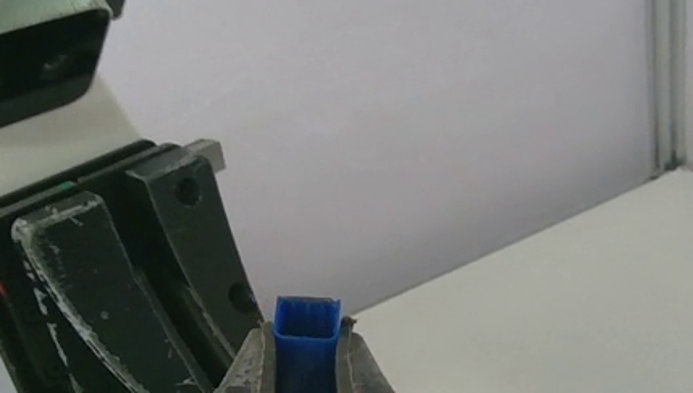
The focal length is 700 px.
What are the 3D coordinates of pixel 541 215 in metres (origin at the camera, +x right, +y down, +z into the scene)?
(0.259, 0.028, 0.940)

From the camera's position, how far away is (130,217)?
0.610ft

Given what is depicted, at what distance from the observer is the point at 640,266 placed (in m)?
0.764

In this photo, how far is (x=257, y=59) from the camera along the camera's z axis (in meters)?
0.735

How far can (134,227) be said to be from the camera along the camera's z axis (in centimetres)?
18.6

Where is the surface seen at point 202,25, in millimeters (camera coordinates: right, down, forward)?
(-143, -168, 704)

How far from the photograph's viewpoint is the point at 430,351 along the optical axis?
2.401 feet

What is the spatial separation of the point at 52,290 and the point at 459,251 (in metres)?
0.785

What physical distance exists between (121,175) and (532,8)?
71.6 centimetres

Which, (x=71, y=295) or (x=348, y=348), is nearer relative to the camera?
(x=348, y=348)

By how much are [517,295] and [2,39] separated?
2.281 feet

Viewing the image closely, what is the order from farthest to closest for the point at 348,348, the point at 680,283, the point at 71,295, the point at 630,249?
1. the point at 630,249
2. the point at 680,283
3. the point at 71,295
4. the point at 348,348

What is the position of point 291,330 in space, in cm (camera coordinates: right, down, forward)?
(-1.1, 2.7, 13.8)

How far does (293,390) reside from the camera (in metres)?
0.132

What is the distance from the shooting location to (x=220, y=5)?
0.703 meters

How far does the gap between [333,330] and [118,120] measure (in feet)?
0.327

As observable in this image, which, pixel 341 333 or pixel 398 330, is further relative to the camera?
pixel 398 330

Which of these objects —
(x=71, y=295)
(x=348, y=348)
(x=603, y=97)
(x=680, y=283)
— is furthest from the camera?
(x=603, y=97)

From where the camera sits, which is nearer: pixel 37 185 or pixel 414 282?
pixel 37 185

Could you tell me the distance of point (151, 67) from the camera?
2.303ft

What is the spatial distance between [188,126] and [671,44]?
1.905 ft

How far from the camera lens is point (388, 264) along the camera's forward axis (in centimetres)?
88.6

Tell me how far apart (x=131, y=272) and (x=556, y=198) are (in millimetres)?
829
